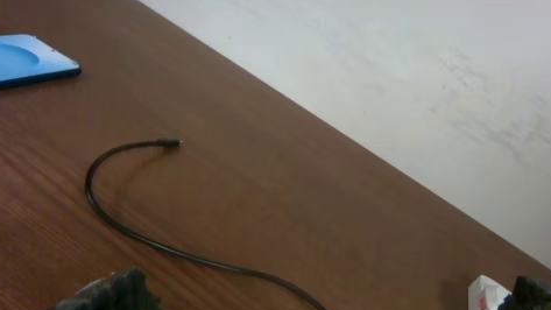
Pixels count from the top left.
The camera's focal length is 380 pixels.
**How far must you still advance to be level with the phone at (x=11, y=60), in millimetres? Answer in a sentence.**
The remaining forward travel before the fingers are even with the phone at (x=11, y=60) is 293 millimetres.

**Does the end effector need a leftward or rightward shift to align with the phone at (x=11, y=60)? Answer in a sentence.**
To grasp the phone at (x=11, y=60), the jaws have to slide left.

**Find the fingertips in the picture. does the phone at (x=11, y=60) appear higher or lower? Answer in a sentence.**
In the picture, the phone at (x=11, y=60) appears higher than the fingertips.

